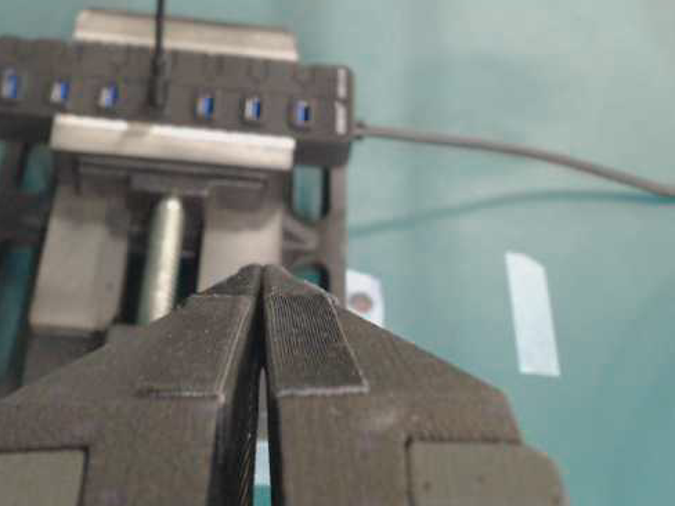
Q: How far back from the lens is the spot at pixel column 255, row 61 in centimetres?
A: approx. 37.9 centimeters
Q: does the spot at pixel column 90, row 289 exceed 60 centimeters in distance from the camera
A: no
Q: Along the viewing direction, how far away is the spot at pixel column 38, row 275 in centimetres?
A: approx. 34.6 centimeters
